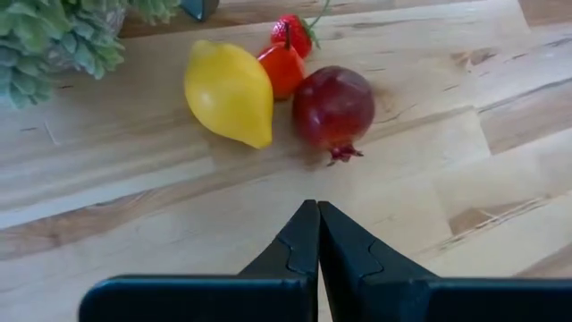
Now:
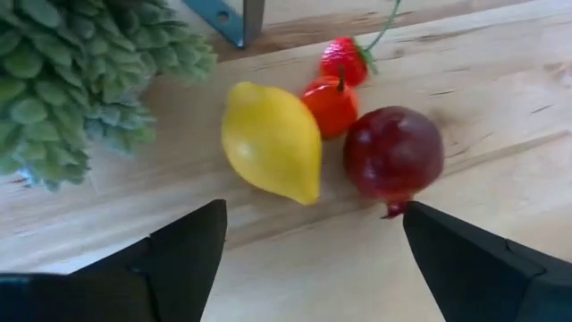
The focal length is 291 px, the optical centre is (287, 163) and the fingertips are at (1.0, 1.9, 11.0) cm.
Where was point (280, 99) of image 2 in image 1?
[235, 54]
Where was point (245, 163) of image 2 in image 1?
[205, 109]
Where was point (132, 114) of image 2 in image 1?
[105, 35]
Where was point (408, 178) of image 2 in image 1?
[347, 121]
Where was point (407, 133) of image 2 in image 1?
[344, 84]
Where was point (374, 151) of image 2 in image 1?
[317, 100]
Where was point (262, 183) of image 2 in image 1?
[220, 129]
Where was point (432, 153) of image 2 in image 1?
[364, 101]
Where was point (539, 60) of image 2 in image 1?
[447, 49]
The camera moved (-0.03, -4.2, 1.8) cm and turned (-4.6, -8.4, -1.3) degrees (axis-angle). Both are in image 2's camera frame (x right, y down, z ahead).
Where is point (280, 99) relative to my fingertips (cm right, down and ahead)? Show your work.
In image 1: (235, 54)
Lens distortion: small
Corrected for the turn = (235, 54) rotated by (4.6, 8.4, 1.3) degrees = (280, 28)
Parallax in y = 28 - 99 = -71 px
Pixels from centre = 28 - 163 = -135 px
Depth = (focal length · move down - pixels from centre · move ahead) / parallax = (291 · (-4.2) - (-135) · 1.8) / (-71) = (-1222.2 - (-243)) / (-71) = -979.2 / (-71) = 13.8 cm
Right of the camera = (x - centre x) · depth / focal length = (280 - 287) · 13.8 / 291 = -0.3 cm
Down from the camera = (y - centre y) · depth / focal length = (99 - 163) · 13.8 / 291 = -3.0 cm
From the fingertips = (right, down, depth) - fingertips = (-0.3, -3.0, 13.8) - (1.0, 1.9, 11.0) = (-1.3, -4.9, 2.8) cm
Between the fingers? no
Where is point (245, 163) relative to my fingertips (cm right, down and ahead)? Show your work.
In image 1: (205, 109)
Lens distortion: small
Corrected for the turn = (205, 109) rotated by (4.6, 8.4, 1.3) degrees = (250, 85)
Parallax in y = 85 - 163 = -78 px
Pixels from centre = 85 - 163 = -78 px
Depth = (focal length · move down - pixels from centre · move ahead) / parallax = (291 · (-4.2) - (-78) · 1.8) / (-78) = (-1222.2 - (-140.4)) / (-78) = -1081.8 / (-78) = 13.9 cm
Right of the camera = (x - centre x) · depth / focal length = (245 - 287) · 13.9 / 291 = -2.0 cm
Down from the camera = (y - centre y) · depth / focal length = (163 - 163) · 13.9 / 291 = 0.0 cm
From the fingertips = (right, down, depth) - fingertips = (-2.0, 0.0, 13.9) - (1.0, 1.9, 11.0) = (-3.0, -1.9, 2.9) cm
Between the fingers? no
